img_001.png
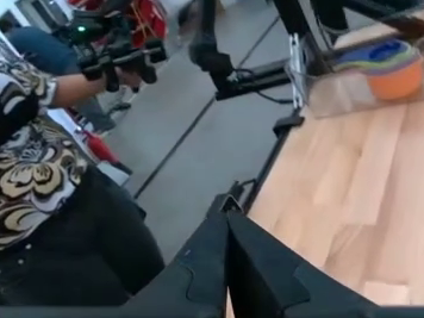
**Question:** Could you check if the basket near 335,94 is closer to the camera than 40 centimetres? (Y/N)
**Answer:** N

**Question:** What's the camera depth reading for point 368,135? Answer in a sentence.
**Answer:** It's roughly 61.0 centimetres from the lens.

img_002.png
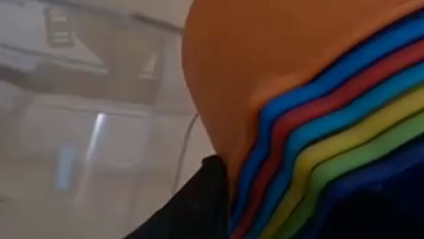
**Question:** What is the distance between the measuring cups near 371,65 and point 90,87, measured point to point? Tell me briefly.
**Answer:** Estimated: 26.8 centimetres.

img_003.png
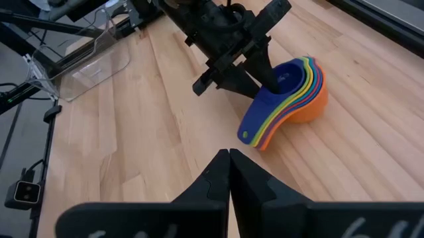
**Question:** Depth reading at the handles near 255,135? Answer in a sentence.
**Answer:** The depth is 29.3 centimetres.

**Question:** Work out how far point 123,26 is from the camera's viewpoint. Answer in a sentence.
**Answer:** The camera is 68.5 centimetres from point 123,26.

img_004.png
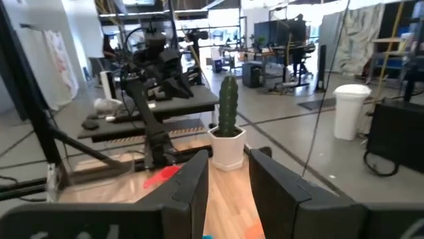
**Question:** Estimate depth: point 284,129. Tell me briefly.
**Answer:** Close to 305.9 centimetres.

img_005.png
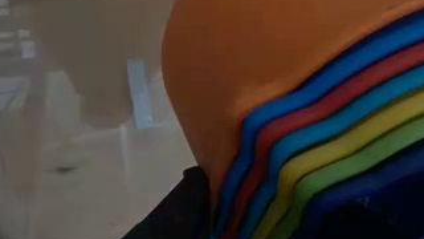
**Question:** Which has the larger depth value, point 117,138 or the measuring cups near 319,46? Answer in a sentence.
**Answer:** The more distant is point 117,138.

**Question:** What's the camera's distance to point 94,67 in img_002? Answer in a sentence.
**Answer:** I'd say 30.9 centimetres.

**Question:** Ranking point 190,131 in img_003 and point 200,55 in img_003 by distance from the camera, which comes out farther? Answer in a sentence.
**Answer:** Point 200,55 in img_003 is farther.

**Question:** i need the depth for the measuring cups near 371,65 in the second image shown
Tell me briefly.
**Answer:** About 7.3 centimetres.

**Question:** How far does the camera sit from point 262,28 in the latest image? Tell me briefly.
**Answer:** Approximately 8.4 centimetres.

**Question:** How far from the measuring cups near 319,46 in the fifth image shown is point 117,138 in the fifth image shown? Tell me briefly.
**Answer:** Looks like 18.0 centimetres.

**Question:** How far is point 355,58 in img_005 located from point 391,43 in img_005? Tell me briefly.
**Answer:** Estimated: 0.7 centimetres.

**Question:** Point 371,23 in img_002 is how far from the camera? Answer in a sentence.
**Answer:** Point 371,23 in img_002 sits about 7.2 centimetres away.

